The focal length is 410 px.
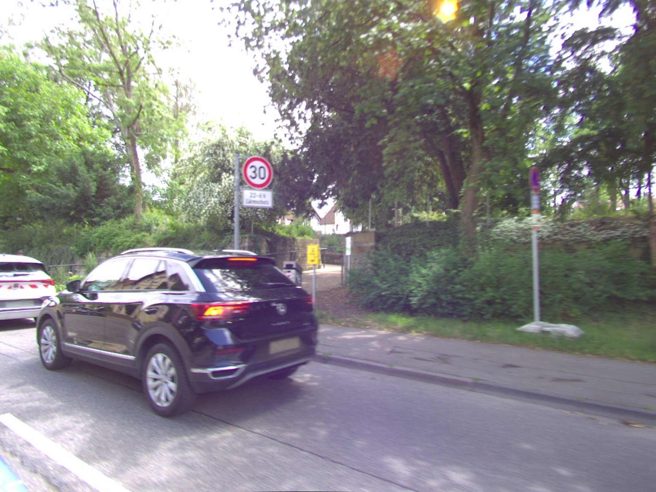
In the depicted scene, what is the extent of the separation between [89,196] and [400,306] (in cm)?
1732

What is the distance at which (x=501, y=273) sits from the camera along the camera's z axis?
769 centimetres

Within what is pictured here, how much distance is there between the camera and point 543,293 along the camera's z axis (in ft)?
23.9

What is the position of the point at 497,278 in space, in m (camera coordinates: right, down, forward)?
(3.17, 0.59, 7.88)

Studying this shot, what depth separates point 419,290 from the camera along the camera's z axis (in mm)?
8324

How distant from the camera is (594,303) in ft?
24.7

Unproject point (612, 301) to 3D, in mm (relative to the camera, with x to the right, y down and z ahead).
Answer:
(5240, 990, 7881)

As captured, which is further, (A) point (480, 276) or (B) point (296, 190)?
(B) point (296, 190)

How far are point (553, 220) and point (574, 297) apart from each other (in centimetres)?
300

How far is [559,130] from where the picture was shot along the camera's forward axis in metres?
6.84

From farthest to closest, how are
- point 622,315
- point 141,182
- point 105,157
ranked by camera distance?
point 105,157 > point 141,182 > point 622,315

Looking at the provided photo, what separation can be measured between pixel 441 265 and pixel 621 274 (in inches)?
129

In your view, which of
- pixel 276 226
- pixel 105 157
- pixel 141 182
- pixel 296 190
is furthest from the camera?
pixel 105 157

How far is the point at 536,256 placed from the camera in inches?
318

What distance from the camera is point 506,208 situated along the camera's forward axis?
36.0 ft

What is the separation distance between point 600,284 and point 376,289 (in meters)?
4.16

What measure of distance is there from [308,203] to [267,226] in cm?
635

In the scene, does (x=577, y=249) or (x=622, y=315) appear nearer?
(x=622, y=315)

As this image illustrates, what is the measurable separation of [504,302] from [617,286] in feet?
6.07

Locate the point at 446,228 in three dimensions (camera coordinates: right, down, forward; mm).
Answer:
(2986, -440, 10554)

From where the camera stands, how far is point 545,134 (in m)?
6.57

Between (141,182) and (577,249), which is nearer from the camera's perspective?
(577,249)

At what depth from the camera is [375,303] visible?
9057mm
